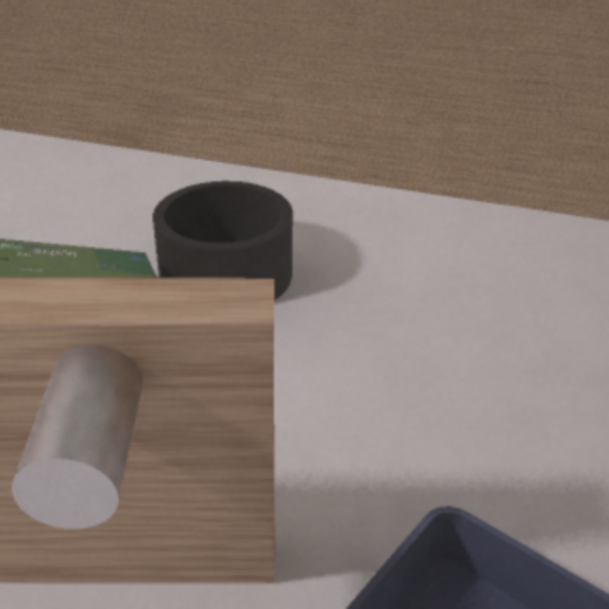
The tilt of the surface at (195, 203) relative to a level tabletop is 90°.
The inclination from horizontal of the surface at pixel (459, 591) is 0°.
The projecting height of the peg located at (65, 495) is 5.1 centimeters.
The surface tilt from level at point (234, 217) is 90°.
